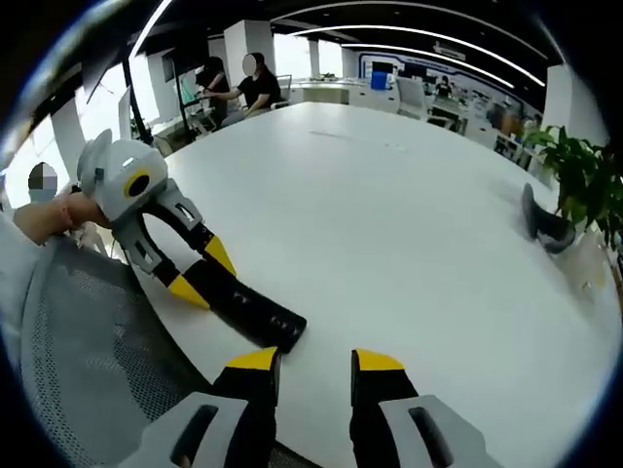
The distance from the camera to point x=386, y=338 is 17 cm.
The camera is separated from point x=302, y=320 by 17 cm.
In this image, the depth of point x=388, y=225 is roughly 26 cm.
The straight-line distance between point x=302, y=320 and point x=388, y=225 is 17 cm.
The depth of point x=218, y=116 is 169 cm.
